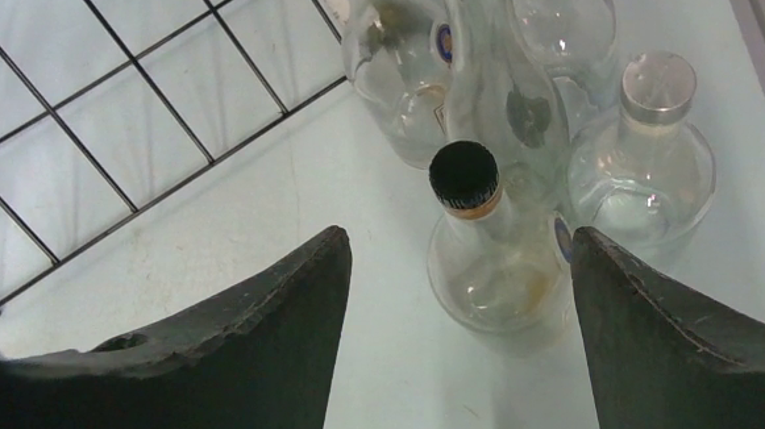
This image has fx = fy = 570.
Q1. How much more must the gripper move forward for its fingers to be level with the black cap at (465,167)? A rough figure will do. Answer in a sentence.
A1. The remaining forward travel before the fingers are even with the black cap at (465,167) is 0.07 m.

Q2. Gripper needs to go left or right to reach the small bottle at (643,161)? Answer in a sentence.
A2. With the gripper as reference, the small bottle at (643,161) sits to the right.

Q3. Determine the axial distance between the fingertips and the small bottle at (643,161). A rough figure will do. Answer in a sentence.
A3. The approach depth from the fingertips to the small bottle at (643,161) is about 0.12 m.

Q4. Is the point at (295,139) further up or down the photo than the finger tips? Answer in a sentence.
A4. In the photo, the point at (295,139) appears further up.

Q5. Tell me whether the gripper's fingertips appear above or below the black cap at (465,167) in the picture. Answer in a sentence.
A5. The gripper's fingertips appear below the black cap at (465,167) in the picture.

